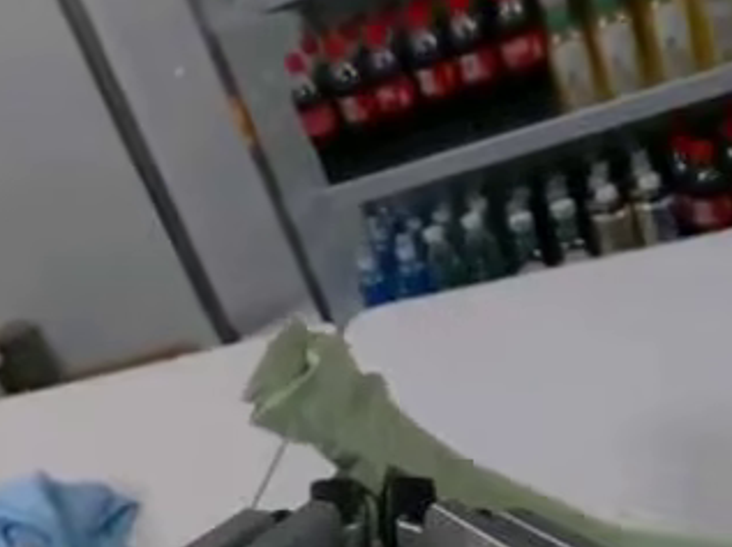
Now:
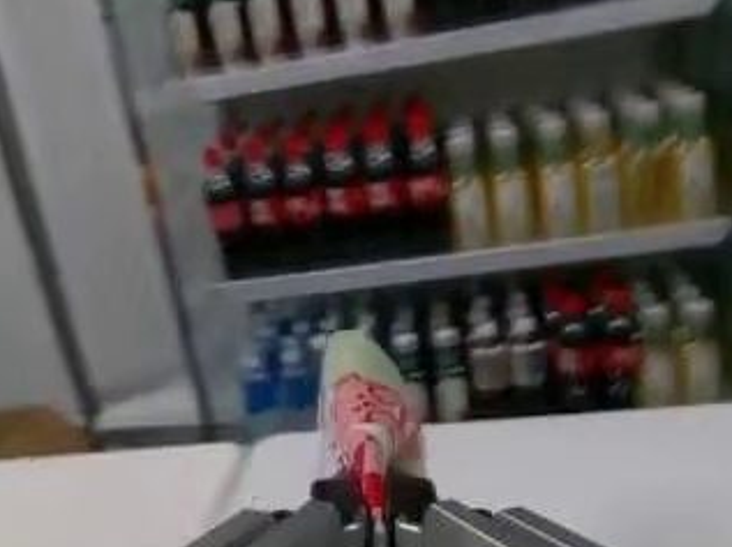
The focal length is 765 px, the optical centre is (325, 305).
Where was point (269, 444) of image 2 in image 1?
[361, 320]
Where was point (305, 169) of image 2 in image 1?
[391, 56]
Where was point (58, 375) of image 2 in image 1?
[196, 311]
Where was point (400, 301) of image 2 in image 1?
[513, 179]
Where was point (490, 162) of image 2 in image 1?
[588, 8]
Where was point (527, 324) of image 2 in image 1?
[652, 180]
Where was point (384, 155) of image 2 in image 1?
[472, 25]
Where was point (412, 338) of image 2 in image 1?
[527, 215]
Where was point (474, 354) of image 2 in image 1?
[596, 221]
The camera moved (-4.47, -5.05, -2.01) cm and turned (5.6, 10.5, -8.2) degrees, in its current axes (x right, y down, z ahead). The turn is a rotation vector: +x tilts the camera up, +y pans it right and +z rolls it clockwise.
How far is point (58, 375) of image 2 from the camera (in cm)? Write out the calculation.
In image 1: (196, 311)
Lens distortion: small
With the camera's turn undone = (196, 311) rotated by (-5.6, -10.5, 8.2) degrees = (40, 358)
Parallax in x = 40 − 58 = -18 px
Pixels from centre = 40 − 325 = -285 px
Depth = (focal length × move right − pixels from centre × move ahead) ÷ parallax = (765 × (-4.47) − (-285) × (-2.01)) ÷ (-18) = (-3419.55 − 572.85) ÷ (-18) = -3992.4 ÷ (-18) = 221.8 cm
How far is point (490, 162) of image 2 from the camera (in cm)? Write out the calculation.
In image 1: (588, 8)
Lens distortion: small
With the camera's turn undone = (588, 8) rotated by (-5.6, -10.5, 8.2) degrees = (465, 130)
Parallax in y = 130 − 162 = -32 px
Pixels from centre = 130 − 305 = -175 px
Depth = (focal length × move down − pixels from centre × move ahead) ÷ parallax = (765 × (-5.05) − (-175) × (-2.01)) ÷ (-32) = (-3863.25 − 351.75) ÷ (-32) = -4215 ÷ (-32) = 131.7 cm
